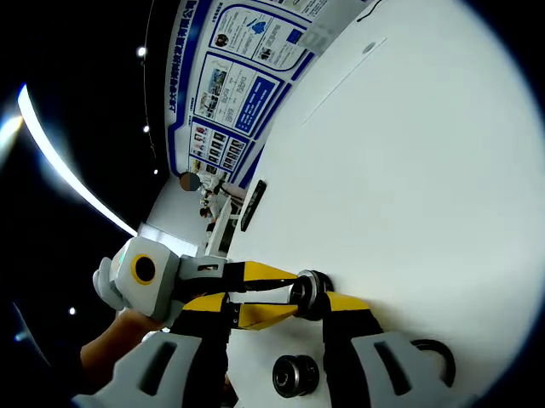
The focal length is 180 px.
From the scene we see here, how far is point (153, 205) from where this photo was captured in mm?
3705

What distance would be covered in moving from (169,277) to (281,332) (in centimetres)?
12.9

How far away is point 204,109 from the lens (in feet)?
7.337

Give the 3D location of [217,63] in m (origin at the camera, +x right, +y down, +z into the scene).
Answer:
(-0.709, -1.796, 1.557)

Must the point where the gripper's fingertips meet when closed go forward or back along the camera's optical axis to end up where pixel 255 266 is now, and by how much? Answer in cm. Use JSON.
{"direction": "forward", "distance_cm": 3.2}

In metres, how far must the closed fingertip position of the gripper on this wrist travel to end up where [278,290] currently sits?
0.092

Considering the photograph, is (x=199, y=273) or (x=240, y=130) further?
(x=240, y=130)

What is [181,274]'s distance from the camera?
0.158 meters

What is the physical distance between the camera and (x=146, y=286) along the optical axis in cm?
11.6

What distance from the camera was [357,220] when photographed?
13.9cm

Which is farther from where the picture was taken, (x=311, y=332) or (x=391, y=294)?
(x=311, y=332)

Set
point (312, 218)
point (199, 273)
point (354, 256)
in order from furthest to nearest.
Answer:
point (312, 218), point (199, 273), point (354, 256)

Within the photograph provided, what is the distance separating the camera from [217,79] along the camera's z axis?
177.9cm

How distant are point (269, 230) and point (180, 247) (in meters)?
4.027

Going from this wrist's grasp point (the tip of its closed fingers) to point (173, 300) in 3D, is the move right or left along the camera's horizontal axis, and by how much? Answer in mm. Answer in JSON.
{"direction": "left", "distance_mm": 106}

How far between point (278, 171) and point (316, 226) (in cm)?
27.6

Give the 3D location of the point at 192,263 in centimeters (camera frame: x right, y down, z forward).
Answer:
(-8.7, 5.6, 17.0)

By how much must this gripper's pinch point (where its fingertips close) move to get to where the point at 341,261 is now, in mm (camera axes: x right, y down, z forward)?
(50, -20, 11)

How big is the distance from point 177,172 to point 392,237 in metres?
4.610

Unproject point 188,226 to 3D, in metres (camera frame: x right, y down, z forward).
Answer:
(-2.030, 0.367, 3.841)

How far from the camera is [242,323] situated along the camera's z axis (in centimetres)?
12.3

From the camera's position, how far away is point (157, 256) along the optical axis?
13.4cm

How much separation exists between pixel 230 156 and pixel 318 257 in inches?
126.81

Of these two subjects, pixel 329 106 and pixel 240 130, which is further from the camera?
pixel 240 130

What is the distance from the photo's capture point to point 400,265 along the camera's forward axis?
0.283ft

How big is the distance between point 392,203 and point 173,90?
119.53 inches

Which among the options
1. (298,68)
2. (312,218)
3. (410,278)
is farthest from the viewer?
(298,68)
